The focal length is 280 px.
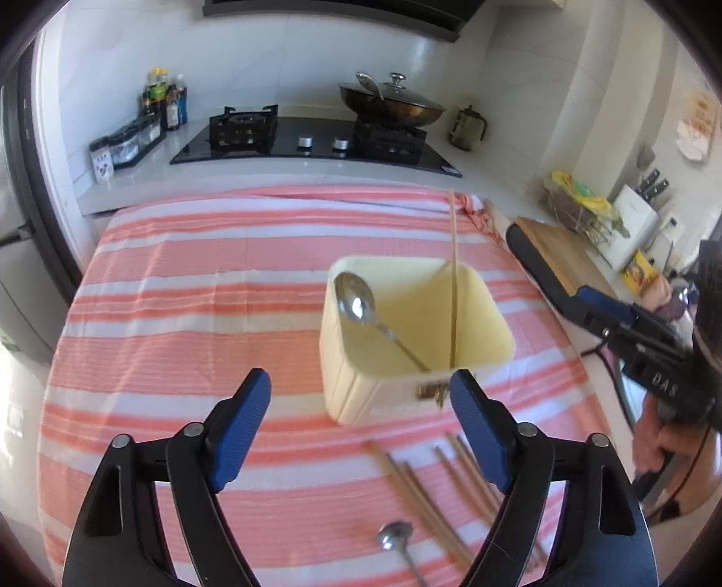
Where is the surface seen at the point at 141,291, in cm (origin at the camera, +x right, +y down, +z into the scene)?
(-32.4, -1.1, 32.3)

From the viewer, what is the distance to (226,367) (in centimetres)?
28.7

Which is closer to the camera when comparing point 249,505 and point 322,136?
point 249,505

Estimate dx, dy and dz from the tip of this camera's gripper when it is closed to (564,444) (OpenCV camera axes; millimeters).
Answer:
(69, 14, -66)

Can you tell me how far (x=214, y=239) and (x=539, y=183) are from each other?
36.20 inches

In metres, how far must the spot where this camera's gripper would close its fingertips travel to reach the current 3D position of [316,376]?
0.190

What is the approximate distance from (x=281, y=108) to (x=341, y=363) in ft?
3.339

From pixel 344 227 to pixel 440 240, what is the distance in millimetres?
195

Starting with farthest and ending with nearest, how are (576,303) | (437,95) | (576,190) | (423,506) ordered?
(437,95), (576,190), (423,506), (576,303)

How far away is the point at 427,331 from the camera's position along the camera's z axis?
317 millimetres

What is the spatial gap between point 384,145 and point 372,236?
0.392m

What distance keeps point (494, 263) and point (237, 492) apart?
0.572 metres

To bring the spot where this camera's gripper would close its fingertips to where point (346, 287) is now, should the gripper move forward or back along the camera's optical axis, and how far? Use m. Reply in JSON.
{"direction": "forward", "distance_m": 0.117}

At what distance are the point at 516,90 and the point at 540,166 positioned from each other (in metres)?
0.319

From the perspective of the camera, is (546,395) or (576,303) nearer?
(576,303)

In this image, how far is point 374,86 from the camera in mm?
459

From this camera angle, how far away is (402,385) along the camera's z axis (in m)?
0.195

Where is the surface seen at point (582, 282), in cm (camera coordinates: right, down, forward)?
(45.4, -3.3, 42.9)

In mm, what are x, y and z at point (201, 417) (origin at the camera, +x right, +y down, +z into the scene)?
(-166, 126, 242)

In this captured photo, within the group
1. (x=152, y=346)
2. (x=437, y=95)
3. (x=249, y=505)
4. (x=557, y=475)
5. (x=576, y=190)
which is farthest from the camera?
(x=437, y=95)

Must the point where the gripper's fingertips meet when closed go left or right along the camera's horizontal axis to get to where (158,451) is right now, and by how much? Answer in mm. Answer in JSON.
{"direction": "left", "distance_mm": 65}

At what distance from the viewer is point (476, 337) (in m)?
0.270

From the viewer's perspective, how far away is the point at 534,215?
64.4 cm

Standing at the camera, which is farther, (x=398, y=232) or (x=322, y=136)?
(x=322, y=136)

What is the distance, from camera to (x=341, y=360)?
0.200m

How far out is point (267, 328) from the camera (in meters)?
0.333

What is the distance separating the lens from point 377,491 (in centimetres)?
23.1
